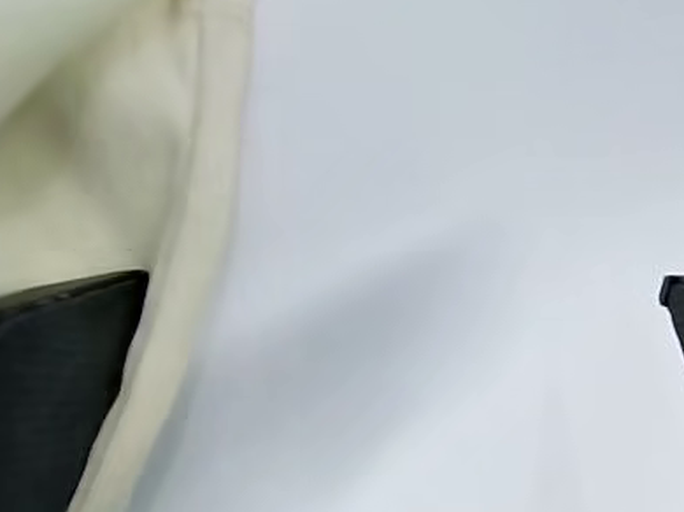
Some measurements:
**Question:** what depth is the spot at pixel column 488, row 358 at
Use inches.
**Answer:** 4.7 in

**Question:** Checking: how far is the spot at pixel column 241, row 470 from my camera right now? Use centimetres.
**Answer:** 9.9 cm

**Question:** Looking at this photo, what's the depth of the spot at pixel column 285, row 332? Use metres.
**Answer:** 0.107 m

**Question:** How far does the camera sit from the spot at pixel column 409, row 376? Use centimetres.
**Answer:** 11.3 cm

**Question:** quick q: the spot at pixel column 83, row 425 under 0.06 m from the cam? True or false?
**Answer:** false

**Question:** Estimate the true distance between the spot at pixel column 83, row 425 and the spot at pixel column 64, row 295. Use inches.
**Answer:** 0.8 in

